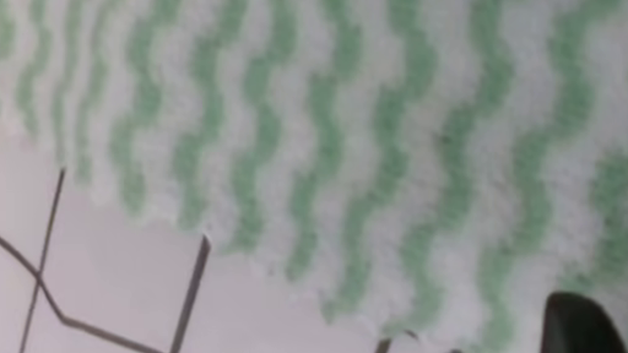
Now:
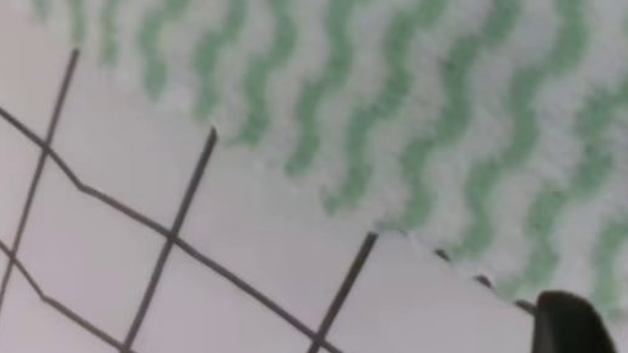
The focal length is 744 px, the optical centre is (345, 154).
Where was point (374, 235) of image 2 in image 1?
[386, 342]
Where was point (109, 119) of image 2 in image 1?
[100, 237]
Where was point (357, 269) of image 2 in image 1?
out of view
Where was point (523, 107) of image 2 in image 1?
[528, 178]
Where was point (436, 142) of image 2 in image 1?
[437, 228]
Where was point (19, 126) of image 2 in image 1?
[14, 254]
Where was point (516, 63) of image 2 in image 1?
[514, 129]
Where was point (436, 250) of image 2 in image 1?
out of view
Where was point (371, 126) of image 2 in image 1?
[365, 217]
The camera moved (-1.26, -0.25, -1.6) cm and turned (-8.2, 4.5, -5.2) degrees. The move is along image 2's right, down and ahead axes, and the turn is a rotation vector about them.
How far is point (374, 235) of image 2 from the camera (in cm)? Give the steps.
In image 1: (386, 342)
Lens distortion: small
Corrected for the turn = (386, 342) rotated by (8.2, -4.5, 5.2) degrees = (315, 232)
Disparity in x = 315 - 374 = -59 px
Pixels from centre = 315 - 345 = -30 px
Depth = (focal length * move right - pixels from centre * move ahead) / disparity = (744 * (-1.26) - (-30) * (-1.6)) / (-59) = (-937.44 - 48) / (-59) = -985.44 / (-59) = 16.7 cm
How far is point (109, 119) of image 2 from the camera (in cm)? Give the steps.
In image 1: (100, 237)
Lens distortion: small
Corrected for the turn = (100, 237) rotated by (8.2, -4.5, 5.2) degrees = (33, 105)
Disparity in x = 33 - 109 = -76 px
Pixels from centre = 33 - 345 = -312 px
Depth = (focal length * move right - pixels from centre * move ahead) / disparity = (744 * (-1.26) - (-312) * (-1.6)) / (-76) = (-937.44 - 499.2) / (-76) = -1436.64 / (-76) = 18.9 cm
